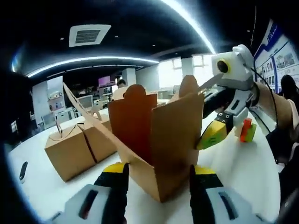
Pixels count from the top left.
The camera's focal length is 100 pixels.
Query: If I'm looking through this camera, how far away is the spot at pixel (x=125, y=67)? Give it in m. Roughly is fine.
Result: About 5.28 m.
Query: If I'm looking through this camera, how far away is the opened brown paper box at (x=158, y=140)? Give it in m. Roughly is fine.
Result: About 0.07 m.
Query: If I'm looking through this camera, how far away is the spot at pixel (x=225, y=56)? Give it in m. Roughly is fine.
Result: About 0.11 m.
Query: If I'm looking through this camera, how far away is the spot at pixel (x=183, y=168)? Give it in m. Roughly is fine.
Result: About 0.11 m.
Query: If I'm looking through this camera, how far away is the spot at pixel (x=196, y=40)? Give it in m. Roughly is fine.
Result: About 2.56 m.
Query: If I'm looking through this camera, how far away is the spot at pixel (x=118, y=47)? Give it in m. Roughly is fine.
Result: About 2.70 m.
